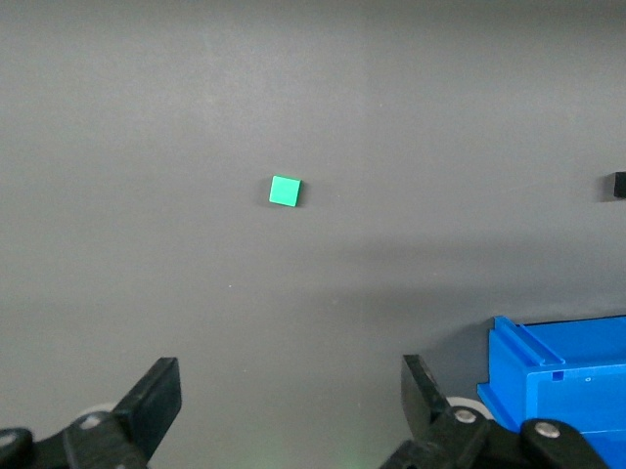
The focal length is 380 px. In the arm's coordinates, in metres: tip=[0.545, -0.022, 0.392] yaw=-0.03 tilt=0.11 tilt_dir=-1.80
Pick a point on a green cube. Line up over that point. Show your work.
Green cube: pixel (286, 191)
Going straight down, the gripper lands at: (314, 228)
Error right in the picture: about -0.038 m
Error up in the picture: about 0.057 m
Picture right, in the arm's axes = (cos(yaw), sin(yaw)) = (cos(-0.03), sin(-0.03)) = (1.000, -0.030)
Picture up, in the arm's axes = (-sin(yaw), cos(yaw)) = (0.030, 1.000)
Move = error right * picture right + error up * picture up = -0.038 * (1.000, -0.030) + 0.057 * (0.030, 1.000) = (-0.036, 0.058) m
Goal = tip + move = (0.545, -0.022) + (-0.036, 0.058) = (0.509, 0.036) m
Length of the move = sqrt((-0.036)^2 + 0.058^2) = 0.068 m
Lined up to begin with (within 0.02 m)? 0.068 >= 0.02, so no
